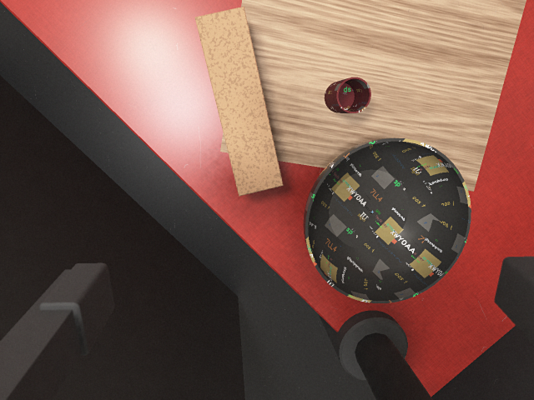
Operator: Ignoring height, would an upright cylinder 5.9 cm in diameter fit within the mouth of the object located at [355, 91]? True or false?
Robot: False
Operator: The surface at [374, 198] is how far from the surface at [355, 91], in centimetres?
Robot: 12.8 cm
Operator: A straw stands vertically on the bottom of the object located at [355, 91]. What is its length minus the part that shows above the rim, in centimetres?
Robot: 4.7 cm
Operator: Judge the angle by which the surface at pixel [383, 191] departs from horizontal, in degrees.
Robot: 0 deg
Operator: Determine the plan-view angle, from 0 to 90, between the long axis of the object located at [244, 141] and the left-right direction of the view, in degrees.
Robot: 77 deg
